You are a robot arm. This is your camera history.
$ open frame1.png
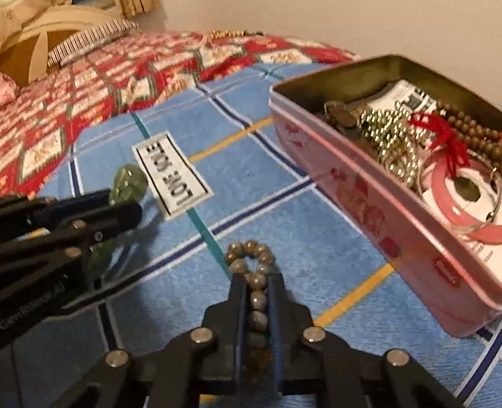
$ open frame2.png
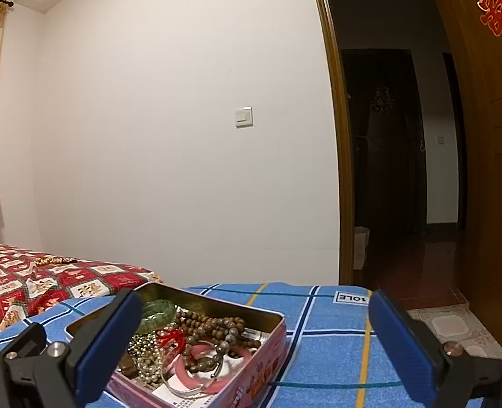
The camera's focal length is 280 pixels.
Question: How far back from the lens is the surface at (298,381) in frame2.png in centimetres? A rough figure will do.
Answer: around 21 cm

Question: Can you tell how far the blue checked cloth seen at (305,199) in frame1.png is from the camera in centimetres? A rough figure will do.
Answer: around 17 cm

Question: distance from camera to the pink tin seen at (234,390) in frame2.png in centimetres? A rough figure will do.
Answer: around 16 cm

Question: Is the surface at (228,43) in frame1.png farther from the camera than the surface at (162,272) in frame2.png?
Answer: nope

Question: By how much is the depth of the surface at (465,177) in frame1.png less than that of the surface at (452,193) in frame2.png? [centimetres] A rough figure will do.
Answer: 221 cm

